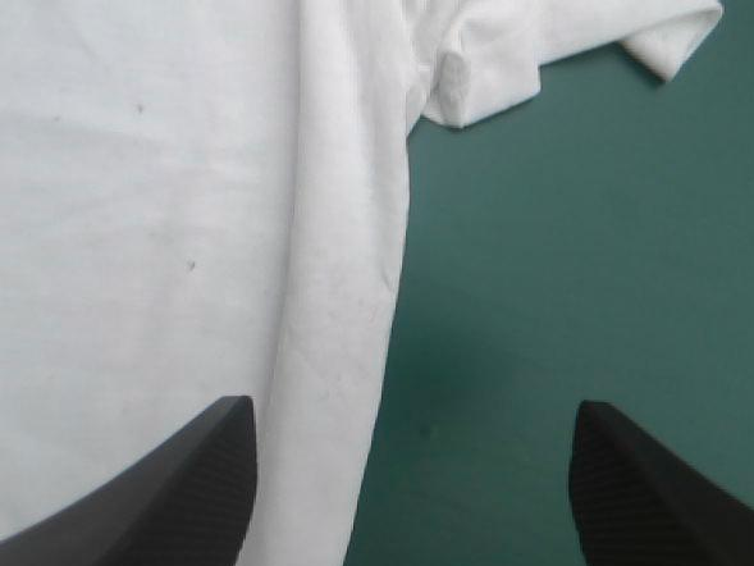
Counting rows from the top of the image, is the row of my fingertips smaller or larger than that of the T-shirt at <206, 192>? larger
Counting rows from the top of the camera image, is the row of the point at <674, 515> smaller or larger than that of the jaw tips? larger
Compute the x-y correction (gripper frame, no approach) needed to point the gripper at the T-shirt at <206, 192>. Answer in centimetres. 6.8 cm to the left and 2.5 cm up
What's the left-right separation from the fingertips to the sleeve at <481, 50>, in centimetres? 2.3 cm to the right
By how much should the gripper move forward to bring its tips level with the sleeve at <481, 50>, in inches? ~4.9 in
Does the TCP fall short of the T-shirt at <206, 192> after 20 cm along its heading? no
